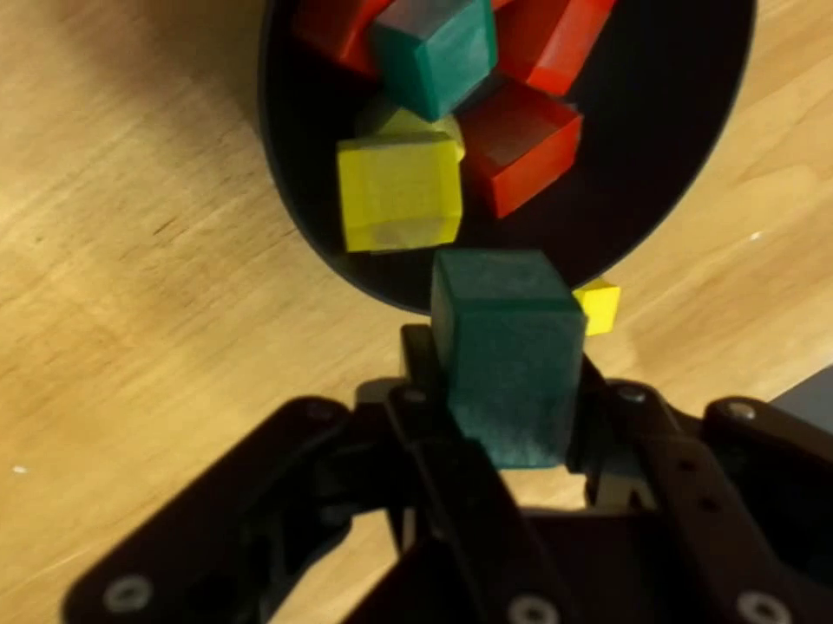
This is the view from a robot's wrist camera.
Sorting the green block at (x=432, y=35) and the yellow block at (x=397, y=167) by pixel row counted from the top, smallest first, which ends up first in the list: the yellow block at (x=397, y=167) or the green block at (x=432, y=35)?
[1] the green block
[2] the yellow block
Answer: [1]
If the wrist turned the camera toward the black bowl at (x=656, y=87), would it be turning right or left?
[1] right
[2] left
Answer: [1]
